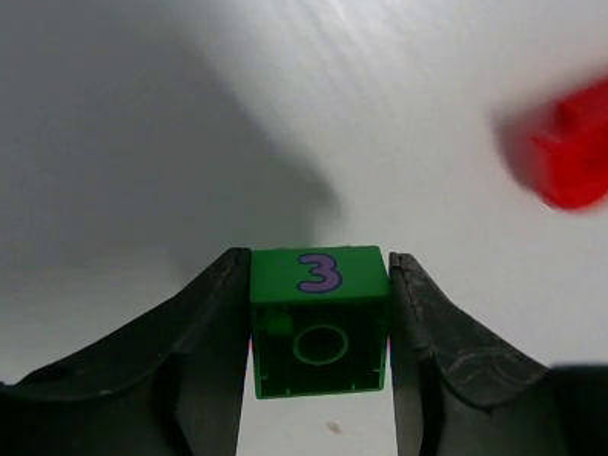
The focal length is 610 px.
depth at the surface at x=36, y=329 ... 17 cm
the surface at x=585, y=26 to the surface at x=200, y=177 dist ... 11 cm
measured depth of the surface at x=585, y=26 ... 16 cm
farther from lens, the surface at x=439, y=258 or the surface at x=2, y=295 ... the surface at x=439, y=258
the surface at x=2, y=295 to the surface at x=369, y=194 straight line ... 10 cm
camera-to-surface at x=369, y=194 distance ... 17 cm
